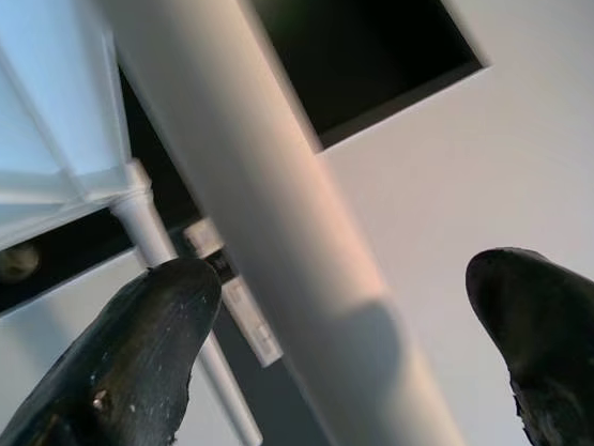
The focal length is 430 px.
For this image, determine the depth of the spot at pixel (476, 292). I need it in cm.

9.3

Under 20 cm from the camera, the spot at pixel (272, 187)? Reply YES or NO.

YES

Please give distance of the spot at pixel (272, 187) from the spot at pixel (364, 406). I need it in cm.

5.1

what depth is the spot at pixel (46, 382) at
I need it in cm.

6.2

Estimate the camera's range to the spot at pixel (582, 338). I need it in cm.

6.6

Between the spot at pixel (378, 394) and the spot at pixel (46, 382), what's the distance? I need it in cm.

6.2

